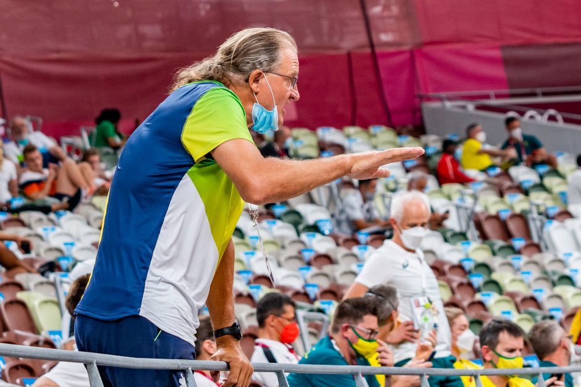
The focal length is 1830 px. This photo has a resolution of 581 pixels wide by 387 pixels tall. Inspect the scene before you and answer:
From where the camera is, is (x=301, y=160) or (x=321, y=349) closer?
(x=301, y=160)

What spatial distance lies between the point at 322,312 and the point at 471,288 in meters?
4.31

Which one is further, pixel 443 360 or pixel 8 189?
pixel 8 189

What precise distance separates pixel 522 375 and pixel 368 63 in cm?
1973

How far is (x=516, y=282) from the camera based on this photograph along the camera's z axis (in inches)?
704

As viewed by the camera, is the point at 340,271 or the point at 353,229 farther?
the point at 353,229

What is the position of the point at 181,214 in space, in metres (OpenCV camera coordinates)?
(-0.25, 0.05, 4.23)

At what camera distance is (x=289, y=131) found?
25187 mm

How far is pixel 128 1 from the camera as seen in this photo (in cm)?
2505

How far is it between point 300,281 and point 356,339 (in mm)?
7394

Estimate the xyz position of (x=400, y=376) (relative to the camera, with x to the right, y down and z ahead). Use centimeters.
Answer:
(49, 81, 812)

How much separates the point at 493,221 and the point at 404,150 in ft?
58.8

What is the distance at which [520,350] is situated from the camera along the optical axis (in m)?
9.88

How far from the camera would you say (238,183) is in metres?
4.06

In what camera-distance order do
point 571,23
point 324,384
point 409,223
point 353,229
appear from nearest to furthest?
point 324,384 → point 409,223 → point 353,229 → point 571,23

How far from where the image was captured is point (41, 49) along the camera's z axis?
24.1 metres

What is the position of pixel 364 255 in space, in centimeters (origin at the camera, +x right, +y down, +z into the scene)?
(73, 61, 1800)

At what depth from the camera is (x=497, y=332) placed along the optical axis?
957 cm

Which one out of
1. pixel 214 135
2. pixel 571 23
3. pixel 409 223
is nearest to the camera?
pixel 214 135

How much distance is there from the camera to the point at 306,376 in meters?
7.84

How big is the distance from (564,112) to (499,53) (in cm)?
153

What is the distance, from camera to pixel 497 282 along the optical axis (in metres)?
17.7

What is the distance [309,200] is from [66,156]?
418 centimetres
